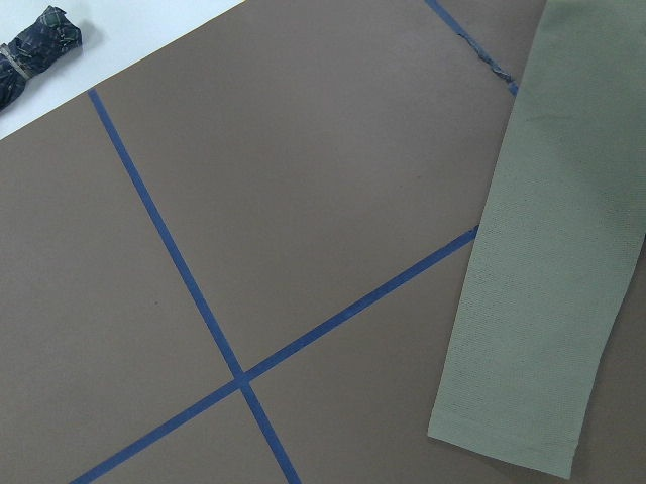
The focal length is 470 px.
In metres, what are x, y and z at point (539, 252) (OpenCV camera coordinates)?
(0.206, 0.008, 0.448)

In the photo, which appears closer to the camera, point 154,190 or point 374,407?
point 374,407

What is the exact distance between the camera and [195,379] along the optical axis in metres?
0.45

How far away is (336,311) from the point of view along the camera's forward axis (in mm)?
452

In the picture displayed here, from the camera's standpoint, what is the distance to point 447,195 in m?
0.48

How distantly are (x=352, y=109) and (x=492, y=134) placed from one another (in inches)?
5.94

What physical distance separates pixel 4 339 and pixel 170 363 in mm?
181

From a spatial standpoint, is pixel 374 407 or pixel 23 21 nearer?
pixel 374 407

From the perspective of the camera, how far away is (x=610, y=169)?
466 millimetres

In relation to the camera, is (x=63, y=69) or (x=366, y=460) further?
(x=63, y=69)

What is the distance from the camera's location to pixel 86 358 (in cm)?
46.4

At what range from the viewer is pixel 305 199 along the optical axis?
1.615 feet

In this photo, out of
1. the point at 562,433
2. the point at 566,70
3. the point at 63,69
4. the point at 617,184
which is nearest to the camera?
the point at 562,433

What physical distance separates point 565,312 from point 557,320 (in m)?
0.01

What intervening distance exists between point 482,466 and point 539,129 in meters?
0.33

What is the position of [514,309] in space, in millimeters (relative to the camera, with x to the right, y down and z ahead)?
(176, 60, 435)

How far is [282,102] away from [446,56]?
19.2 cm

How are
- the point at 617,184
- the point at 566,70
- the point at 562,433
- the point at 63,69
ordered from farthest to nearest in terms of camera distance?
the point at 63,69
the point at 566,70
the point at 617,184
the point at 562,433

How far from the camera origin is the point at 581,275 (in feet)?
1.43

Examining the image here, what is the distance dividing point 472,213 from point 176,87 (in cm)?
36.9

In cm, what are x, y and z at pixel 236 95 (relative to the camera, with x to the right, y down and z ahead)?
(-10.0, -17.3, 54.2)

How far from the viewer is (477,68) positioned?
519 mm

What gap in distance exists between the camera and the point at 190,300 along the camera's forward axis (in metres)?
0.47
